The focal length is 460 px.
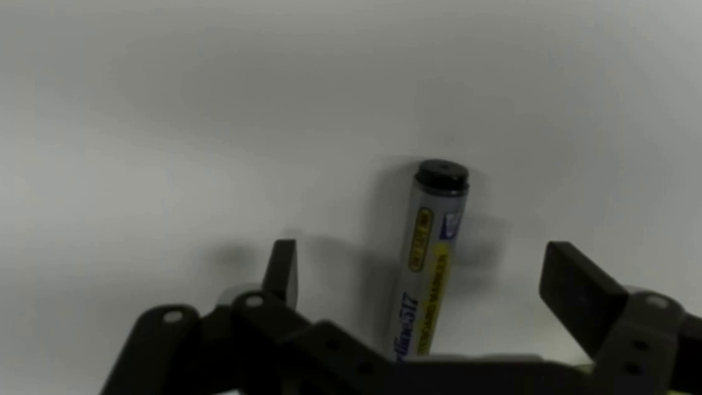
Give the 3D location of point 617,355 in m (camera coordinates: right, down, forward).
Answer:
(0.051, 0.031, 0.090)

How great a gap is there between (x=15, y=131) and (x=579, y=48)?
0.616 ft

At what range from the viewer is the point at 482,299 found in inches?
7.26

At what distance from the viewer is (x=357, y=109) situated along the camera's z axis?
0.153m

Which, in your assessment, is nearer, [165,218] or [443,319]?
[165,218]

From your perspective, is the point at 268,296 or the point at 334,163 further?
the point at 334,163

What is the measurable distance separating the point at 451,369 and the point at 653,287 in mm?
133

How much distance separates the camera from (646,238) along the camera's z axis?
0.175 meters

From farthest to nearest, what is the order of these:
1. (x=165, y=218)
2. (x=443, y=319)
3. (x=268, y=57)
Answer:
(x=443, y=319), (x=165, y=218), (x=268, y=57)

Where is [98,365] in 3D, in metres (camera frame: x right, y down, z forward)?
(-0.109, 0.073, 0.194)

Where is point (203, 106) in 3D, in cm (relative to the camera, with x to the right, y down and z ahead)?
(-4.9, -3.0, 15.1)

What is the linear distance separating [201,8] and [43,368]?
0.168 metres

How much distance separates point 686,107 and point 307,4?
128mm

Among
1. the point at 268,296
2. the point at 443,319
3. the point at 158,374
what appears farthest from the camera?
the point at 443,319

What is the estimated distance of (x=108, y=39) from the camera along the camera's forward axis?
14.3cm

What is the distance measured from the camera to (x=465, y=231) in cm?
17.2

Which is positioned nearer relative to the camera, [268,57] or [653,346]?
[653,346]

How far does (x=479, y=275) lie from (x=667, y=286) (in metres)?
0.074

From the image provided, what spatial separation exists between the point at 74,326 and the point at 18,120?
0.284 feet

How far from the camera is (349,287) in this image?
0.181 metres

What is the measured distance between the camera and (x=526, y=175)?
0.164 m

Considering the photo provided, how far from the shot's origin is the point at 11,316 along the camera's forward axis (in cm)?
18.3

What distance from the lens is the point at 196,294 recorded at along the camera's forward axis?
0.181m
